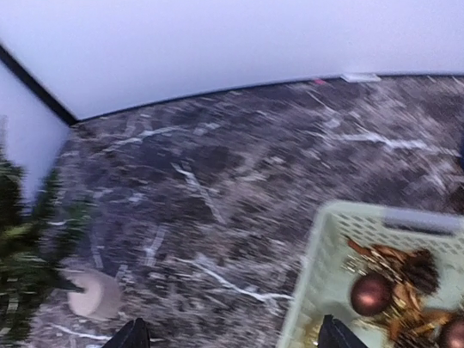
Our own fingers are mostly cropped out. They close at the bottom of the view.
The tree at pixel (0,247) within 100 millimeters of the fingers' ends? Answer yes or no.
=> no
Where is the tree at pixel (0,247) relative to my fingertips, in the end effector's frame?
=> left by 230 millimeters / down by 62 millimeters / forward by 113 millimeters
